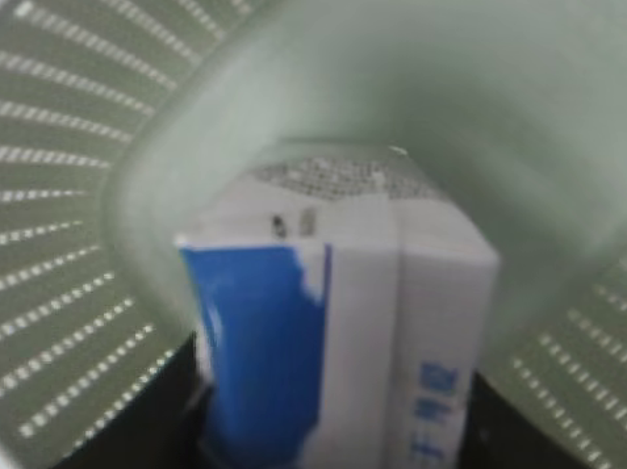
how far apart the point at (485, 153) and the point at (159, 309)
[inches]
4.5
What depth does the camera see the point at (485, 153) at in inches?
7.9
I want to know how far the point at (159, 309) is from the camera. [inches]
8.1
Estimate the distance from the camera to the point at (505, 463). [inches]
3.0
The point at (162, 238) and the point at (456, 381): which is further from the camera?
point at (162, 238)
The point at (471, 3) is how far from the camera in inches?
7.7
